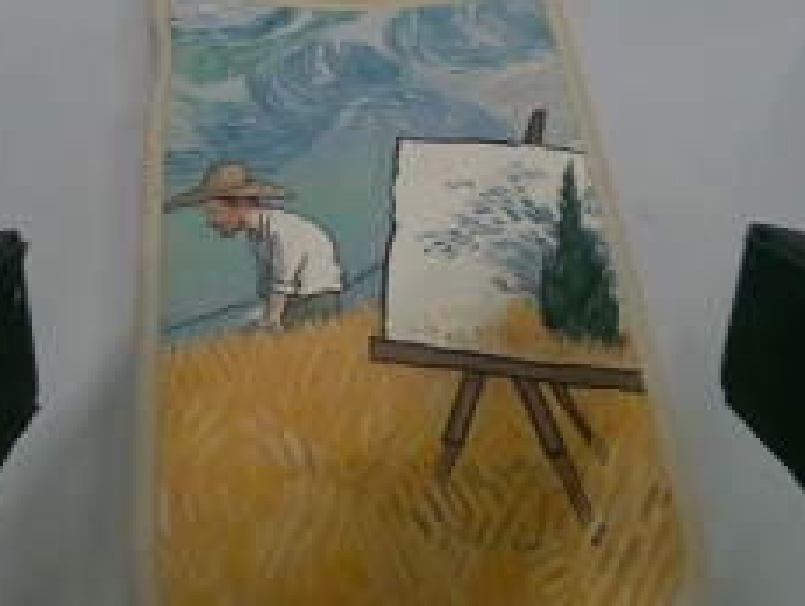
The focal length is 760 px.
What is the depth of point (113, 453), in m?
0.120
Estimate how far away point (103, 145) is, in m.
0.146
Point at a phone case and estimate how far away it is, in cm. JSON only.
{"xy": [407, 471], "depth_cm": 10.9}
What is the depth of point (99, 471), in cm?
11.9
